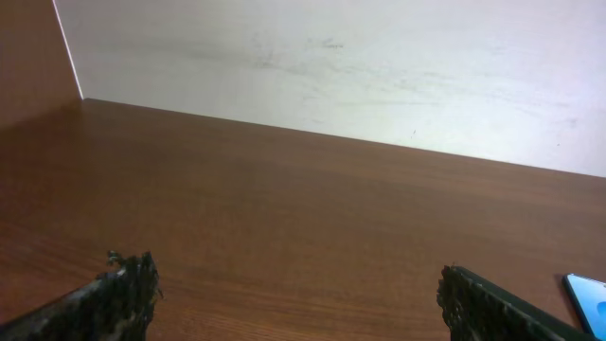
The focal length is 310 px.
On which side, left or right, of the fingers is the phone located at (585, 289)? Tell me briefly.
Measured against the claw, the phone located at (585, 289) lies right.
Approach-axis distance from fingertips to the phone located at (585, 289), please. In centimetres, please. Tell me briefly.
The axial distance from the jaws to the phone located at (585, 289) is 16.8 cm.
